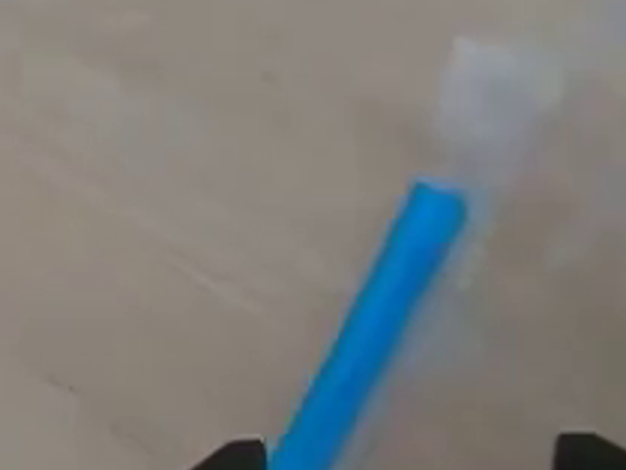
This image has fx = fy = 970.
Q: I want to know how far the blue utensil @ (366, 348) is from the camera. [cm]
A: 12.6 centimetres, roughly.
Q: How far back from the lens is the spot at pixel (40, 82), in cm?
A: It's roughly 14.1 centimetres from the lens.
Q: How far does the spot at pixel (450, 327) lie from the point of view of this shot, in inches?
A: About 4.9 inches.
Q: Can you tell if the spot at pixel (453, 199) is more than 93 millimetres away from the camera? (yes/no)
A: Yes.
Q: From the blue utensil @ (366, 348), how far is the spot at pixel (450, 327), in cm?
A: Best guess: 1.1 centimetres.
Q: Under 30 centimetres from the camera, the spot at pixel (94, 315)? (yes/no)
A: Yes.
